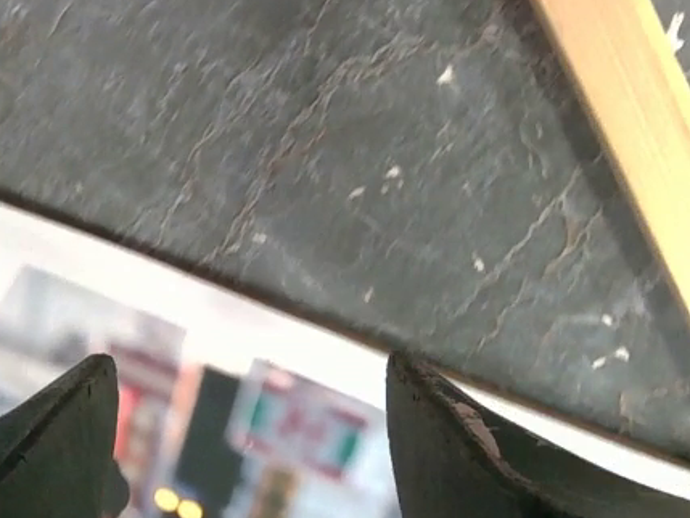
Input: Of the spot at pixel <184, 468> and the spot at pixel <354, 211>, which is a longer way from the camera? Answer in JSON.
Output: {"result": "spot at pixel <184, 468>"}
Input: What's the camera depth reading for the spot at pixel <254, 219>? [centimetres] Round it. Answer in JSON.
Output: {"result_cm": 19}
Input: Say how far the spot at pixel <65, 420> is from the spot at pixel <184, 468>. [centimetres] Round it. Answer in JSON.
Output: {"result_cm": 12}
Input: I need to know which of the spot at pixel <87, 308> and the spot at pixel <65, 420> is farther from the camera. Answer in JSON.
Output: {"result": "spot at pixel <87, 308>"}
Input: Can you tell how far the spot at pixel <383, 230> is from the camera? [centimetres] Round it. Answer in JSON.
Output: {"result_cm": 19}
